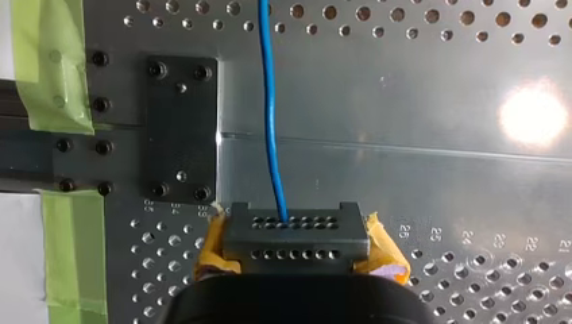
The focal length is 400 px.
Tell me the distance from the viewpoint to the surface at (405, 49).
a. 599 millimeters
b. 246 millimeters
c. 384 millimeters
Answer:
b
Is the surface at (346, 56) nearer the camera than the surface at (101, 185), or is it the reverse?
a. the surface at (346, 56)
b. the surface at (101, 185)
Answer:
a
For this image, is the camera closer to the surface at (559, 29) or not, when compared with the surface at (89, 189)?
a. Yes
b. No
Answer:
a
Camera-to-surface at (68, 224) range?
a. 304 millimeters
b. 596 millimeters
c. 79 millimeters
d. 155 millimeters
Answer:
a
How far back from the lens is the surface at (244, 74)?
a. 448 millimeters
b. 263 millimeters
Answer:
b
